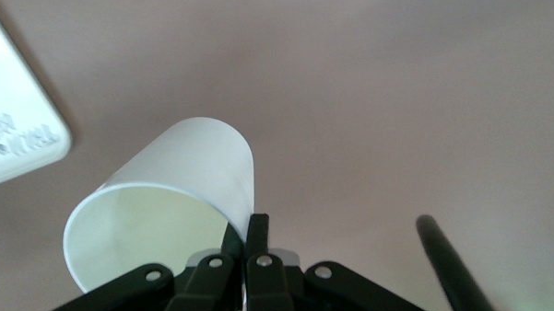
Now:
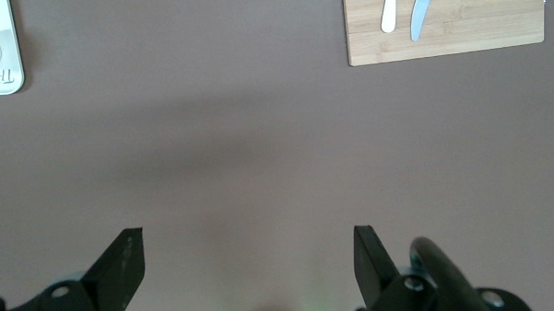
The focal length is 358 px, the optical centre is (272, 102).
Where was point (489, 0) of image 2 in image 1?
out of view
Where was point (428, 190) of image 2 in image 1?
out of view
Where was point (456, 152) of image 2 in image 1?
out of view
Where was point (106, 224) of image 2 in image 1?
hidden
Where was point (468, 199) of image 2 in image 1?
out of view
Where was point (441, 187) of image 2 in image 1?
out of view
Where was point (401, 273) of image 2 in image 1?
on the gripper
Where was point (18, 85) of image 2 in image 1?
[67, 142]
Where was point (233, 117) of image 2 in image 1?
[385, 95]
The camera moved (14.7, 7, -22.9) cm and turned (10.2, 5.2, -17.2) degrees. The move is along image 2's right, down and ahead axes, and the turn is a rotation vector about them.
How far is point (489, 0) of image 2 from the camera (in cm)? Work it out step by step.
In image 1: out of view, so can't triangulate
Depth by eye: about 58.8 cm
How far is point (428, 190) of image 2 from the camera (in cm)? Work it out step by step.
In image 1: out of view, so can't triangulate
Depth by eye: about 66.0 cm
